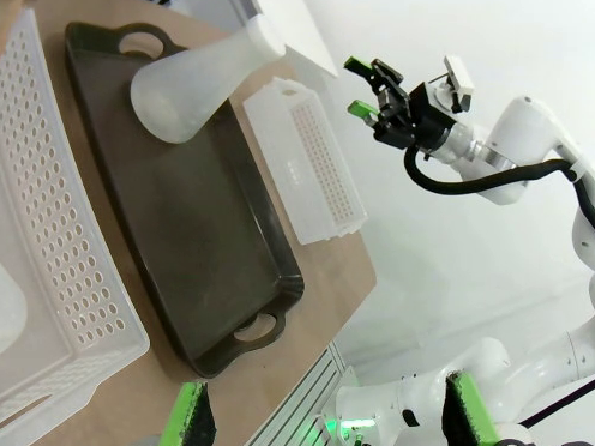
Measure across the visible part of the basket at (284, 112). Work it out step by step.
True size ≈ 27.9 cm
Edge pixels: (272, 80), (336, 235)
Apparent size = sqrt((336 - 272)^2 + (235 - 80)^2) = 168 px
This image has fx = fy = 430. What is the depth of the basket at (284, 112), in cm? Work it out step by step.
Distance = focal length * true size / apparent size = 430 * 27.9 / 168 = 71.4 cm
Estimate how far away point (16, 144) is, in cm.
27.0
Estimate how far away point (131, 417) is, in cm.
32.5
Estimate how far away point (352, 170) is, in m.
1.718
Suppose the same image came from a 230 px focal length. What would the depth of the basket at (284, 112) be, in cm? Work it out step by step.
Distance = focal length * true size / apparent size = 230 * 27.9 / 168 = 38.2 cm
